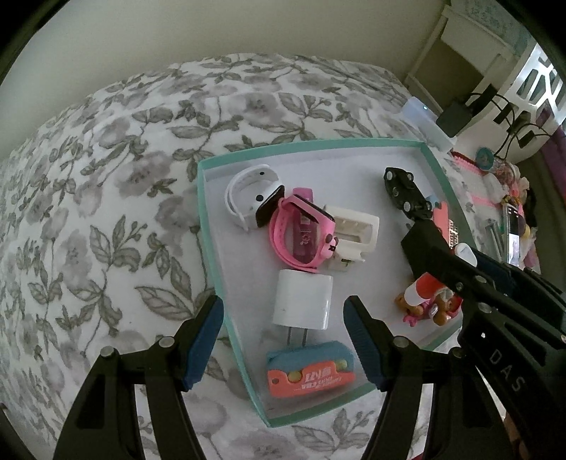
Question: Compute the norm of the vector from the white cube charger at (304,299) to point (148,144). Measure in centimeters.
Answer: 24.7 cm.

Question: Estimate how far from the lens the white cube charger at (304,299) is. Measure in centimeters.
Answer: 15.1 cm.

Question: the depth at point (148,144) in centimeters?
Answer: 20.9 cm.

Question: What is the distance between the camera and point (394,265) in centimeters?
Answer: 19.8 cm.

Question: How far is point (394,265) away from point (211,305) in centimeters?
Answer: 17.7 cm.

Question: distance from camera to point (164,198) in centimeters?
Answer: 19.3 cm.

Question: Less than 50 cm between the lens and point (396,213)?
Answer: Yep.

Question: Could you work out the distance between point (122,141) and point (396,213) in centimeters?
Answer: 35.2 cm.

